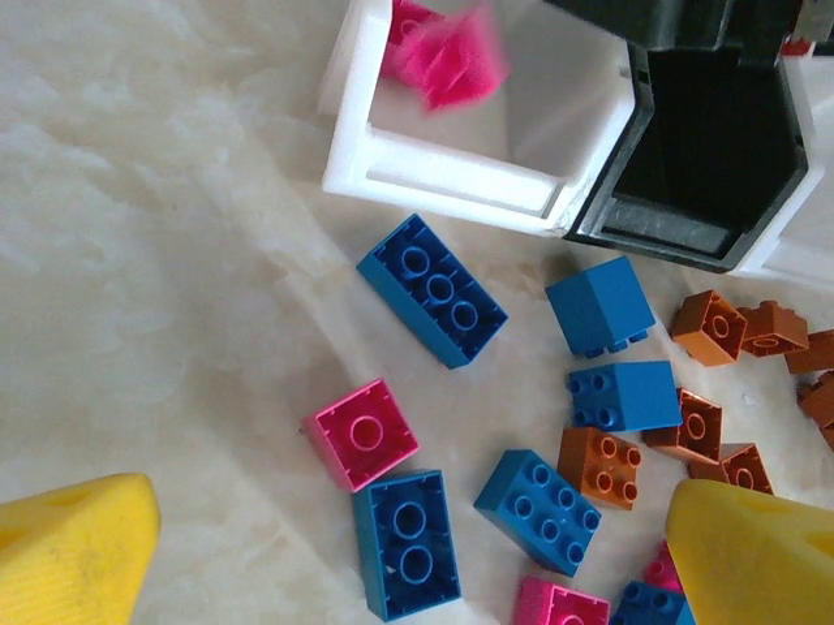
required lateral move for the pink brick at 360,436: Left.
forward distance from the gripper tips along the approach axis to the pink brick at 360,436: 8.6 cm.
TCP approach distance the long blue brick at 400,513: 7.5 cm.
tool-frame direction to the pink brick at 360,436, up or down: Down.
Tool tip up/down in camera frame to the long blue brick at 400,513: Down.
